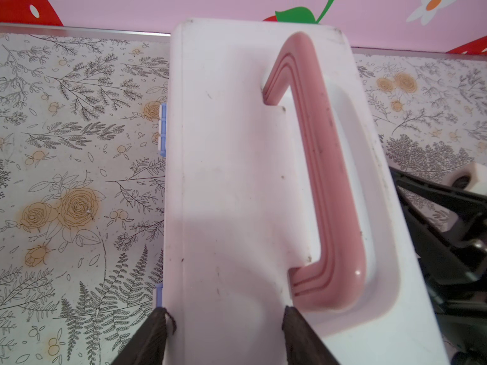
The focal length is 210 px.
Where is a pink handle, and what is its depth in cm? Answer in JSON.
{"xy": [326, 283], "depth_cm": 7.6}
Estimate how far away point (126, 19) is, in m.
0.320
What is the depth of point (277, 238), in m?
0.103
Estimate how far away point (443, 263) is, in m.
0.128
